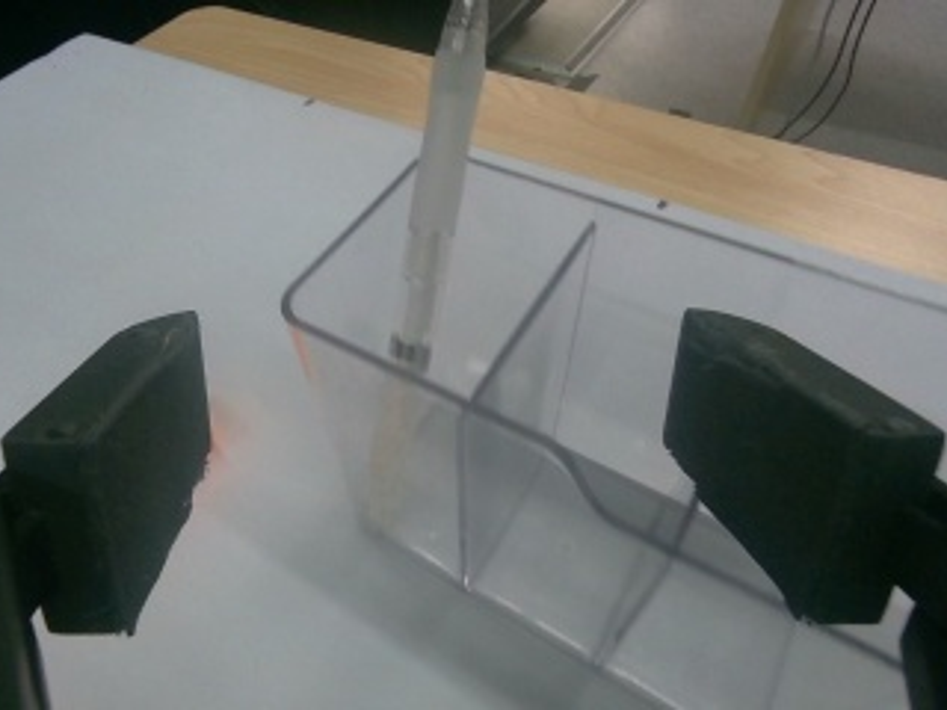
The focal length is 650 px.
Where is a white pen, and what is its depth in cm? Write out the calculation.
Position in the image: (439, 178)
Endpoints: (416, 181), (463, 189)
Apparent size = sqrt((463 - 416)^2 + (189 - 181)^2) = 48 px
Real size ≈ 1.1 cm
Distance from the camera = focal length * real size / apparent size = 650 * 1.1 / 48 = 14.9 cm
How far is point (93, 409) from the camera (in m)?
0.07
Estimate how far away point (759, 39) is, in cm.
167.1
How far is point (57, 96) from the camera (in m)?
0.39
